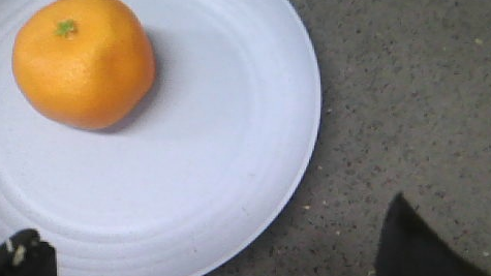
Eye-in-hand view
If the arm reached for the image centre instead of the orange located at (83, 51), which way would it be off from the orange located at (83, 51), right or left?

right

If the camera swivels sideways, in which direction, left or right, is the orange located at (83, 51) lost before it is ever centred?

right

